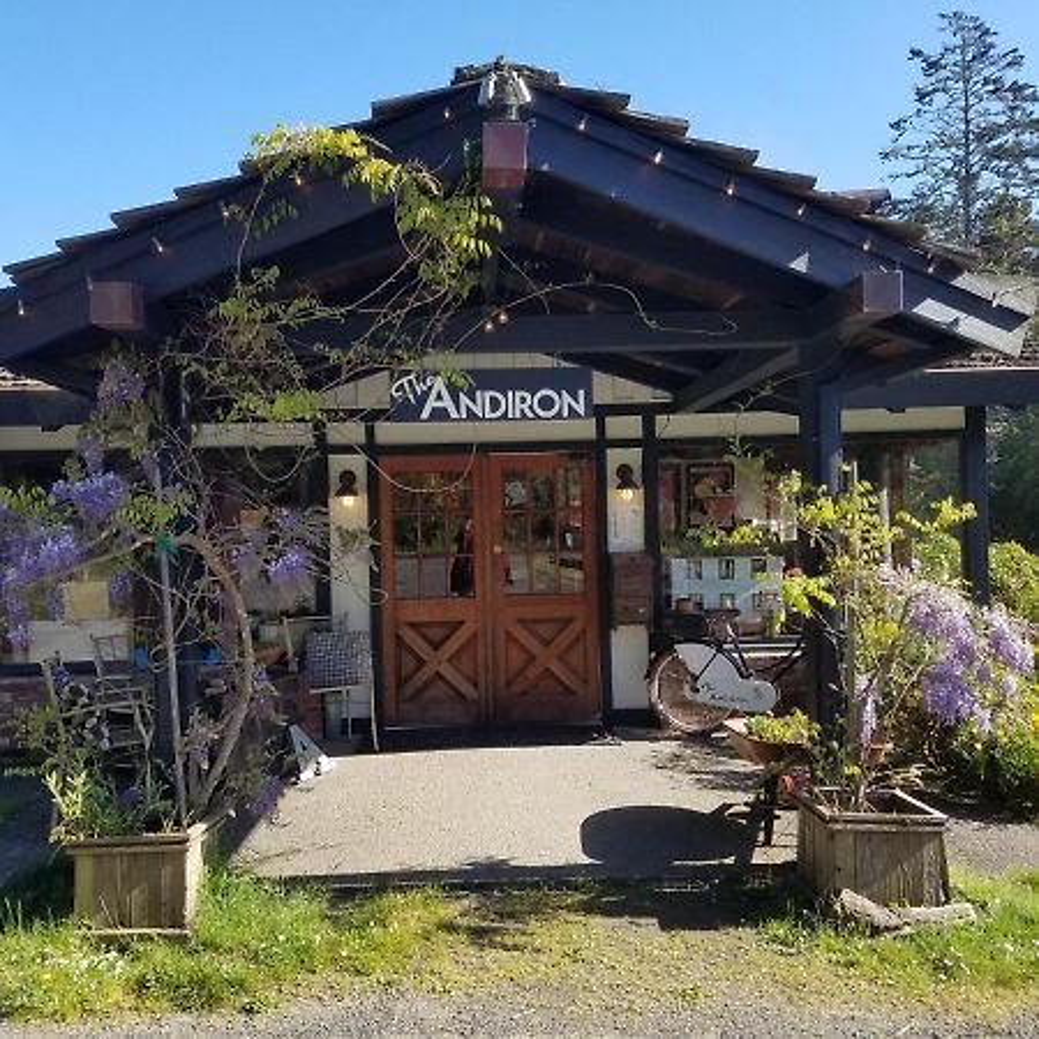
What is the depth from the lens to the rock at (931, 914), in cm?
446.1
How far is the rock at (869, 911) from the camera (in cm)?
441.8
